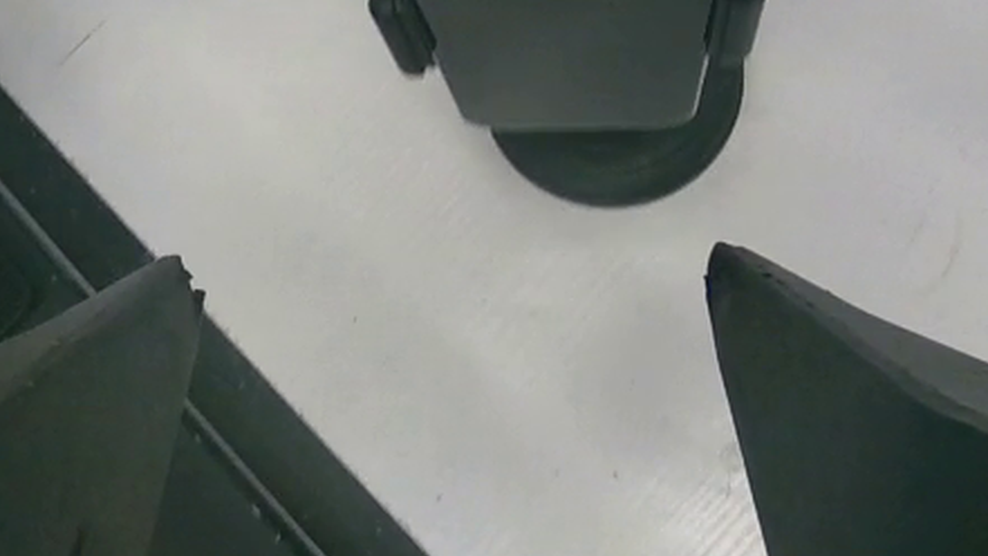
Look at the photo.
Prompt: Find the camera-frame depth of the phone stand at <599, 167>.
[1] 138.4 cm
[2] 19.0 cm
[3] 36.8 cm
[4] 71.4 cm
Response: 3

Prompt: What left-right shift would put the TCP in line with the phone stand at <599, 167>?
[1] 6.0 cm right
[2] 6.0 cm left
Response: 1

